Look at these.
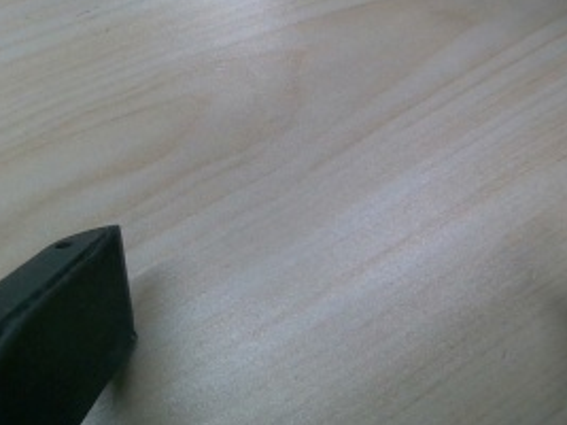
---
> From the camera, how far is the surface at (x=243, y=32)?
about 13.3 cm
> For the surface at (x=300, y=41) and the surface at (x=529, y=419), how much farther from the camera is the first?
about 4.7 cm
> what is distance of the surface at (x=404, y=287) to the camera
about 9.7 cm
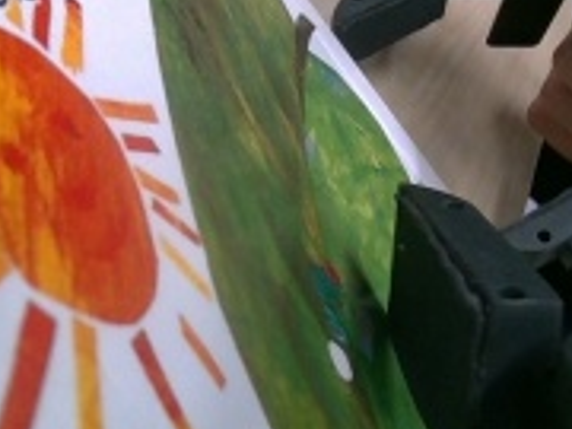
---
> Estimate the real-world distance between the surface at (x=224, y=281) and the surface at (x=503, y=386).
about 3.6 cm
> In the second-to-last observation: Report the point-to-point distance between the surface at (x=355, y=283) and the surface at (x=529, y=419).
about 4.1 cm
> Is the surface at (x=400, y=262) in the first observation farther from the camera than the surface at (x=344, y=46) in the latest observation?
no
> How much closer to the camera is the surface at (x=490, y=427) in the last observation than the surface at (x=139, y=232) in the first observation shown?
2.9 cm
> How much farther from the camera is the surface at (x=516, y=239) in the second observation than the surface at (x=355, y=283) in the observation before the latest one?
6.2 cm
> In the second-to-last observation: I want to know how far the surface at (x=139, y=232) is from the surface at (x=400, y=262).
about 5.9 cm
